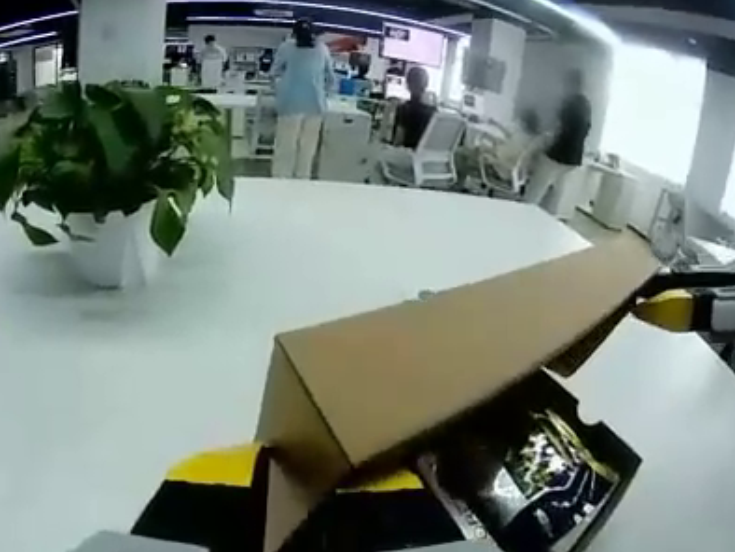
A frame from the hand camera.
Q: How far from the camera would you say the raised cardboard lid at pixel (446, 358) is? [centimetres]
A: 10.6
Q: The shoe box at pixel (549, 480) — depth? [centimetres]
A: 25.7
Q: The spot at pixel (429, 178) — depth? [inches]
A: 102.8
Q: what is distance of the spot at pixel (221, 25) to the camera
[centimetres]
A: 452.7
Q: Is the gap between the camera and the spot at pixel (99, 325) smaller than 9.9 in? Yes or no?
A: no
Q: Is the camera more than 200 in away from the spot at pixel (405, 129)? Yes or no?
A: no
